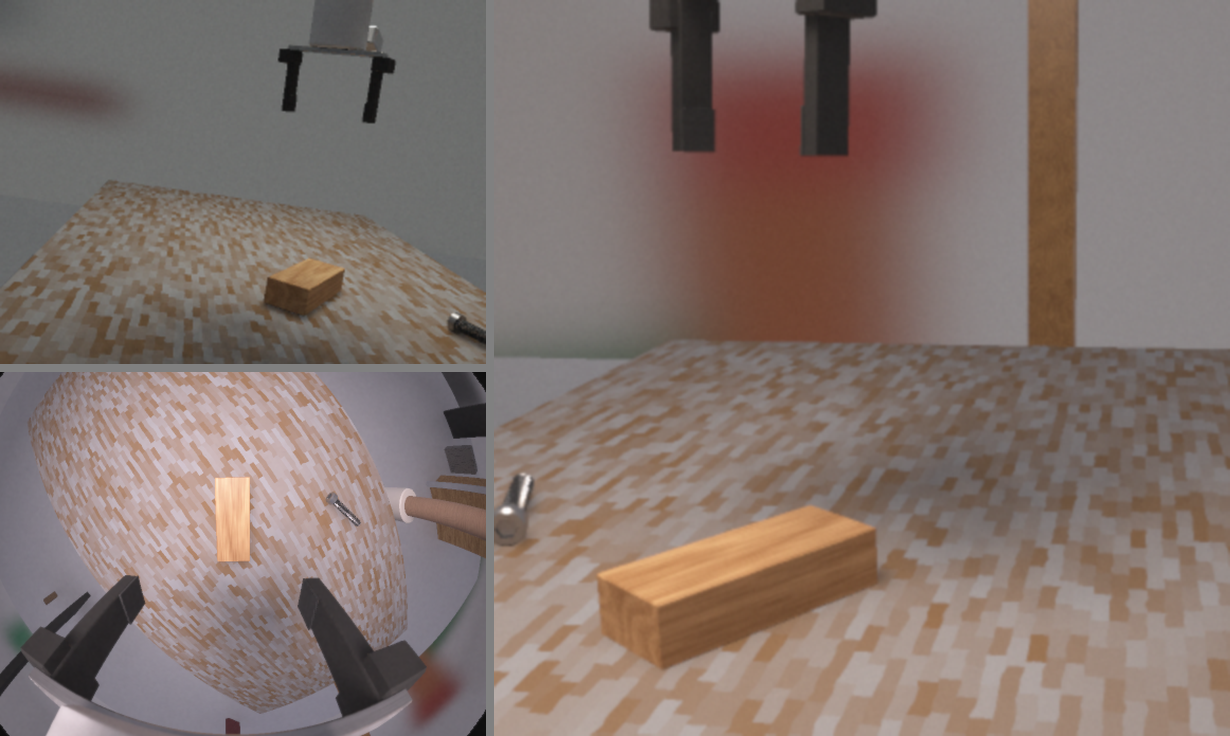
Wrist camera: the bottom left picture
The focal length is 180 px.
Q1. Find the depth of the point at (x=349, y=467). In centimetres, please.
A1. around 30.5 centimetres

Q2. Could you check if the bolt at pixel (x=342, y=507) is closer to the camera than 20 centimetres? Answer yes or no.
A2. no

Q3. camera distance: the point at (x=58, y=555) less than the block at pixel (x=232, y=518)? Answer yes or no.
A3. no

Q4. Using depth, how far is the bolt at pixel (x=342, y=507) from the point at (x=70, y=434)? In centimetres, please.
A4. around 65.9 centimetres

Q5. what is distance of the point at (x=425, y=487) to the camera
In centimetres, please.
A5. around 115.5 centimetres

